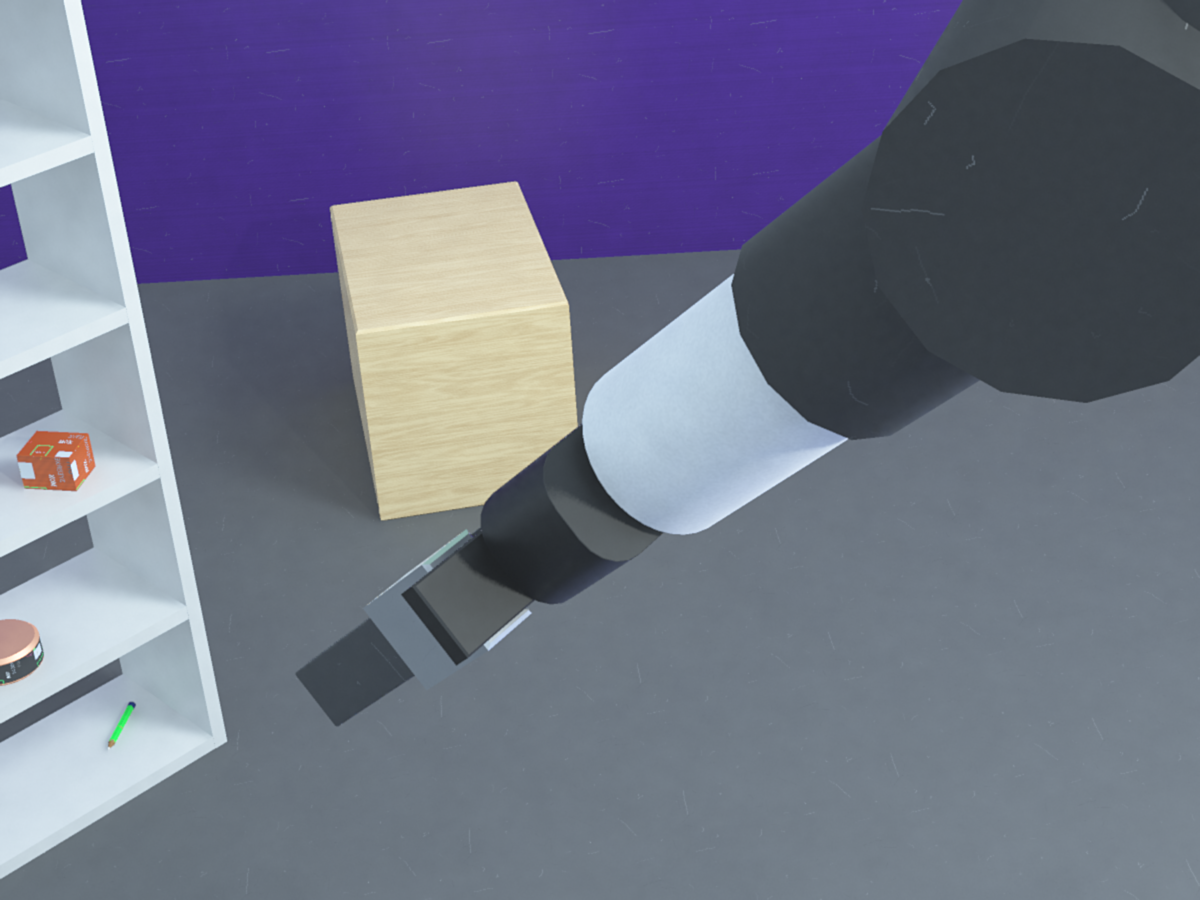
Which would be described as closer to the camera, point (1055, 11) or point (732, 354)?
point (1055, 11)

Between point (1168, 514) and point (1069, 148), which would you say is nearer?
point (1069, 148)

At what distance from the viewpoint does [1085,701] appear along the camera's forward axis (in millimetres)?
2371

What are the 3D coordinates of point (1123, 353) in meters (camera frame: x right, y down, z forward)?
(0.084, -0.016, 0.319)

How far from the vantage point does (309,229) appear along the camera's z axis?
345.9 cm

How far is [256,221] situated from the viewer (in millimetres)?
3449

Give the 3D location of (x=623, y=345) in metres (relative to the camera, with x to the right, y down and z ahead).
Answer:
(0.038, -0.169, 3.208)

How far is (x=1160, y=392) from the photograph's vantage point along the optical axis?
298.3 centimetres

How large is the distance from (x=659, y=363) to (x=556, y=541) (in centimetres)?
4.6

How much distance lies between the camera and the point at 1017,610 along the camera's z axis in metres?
2.535

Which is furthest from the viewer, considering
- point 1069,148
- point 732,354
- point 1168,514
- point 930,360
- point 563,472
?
point 1168,514

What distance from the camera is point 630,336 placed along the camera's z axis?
3.234 meters

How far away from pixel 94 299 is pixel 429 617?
5.790ft

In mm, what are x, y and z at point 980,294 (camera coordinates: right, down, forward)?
(62, -25, 322)

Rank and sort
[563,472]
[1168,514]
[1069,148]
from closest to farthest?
[1069,148] → [563,472] → [1168,514]

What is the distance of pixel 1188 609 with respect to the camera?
2.516 metres

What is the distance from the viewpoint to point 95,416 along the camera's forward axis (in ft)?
7.359

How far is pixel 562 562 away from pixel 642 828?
1.849 m

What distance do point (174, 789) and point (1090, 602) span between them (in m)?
1.168

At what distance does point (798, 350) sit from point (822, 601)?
7.330 feet

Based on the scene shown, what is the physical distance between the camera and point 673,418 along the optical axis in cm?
39.9

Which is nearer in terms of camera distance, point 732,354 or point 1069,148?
point 1069,148

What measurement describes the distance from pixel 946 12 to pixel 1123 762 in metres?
1.472
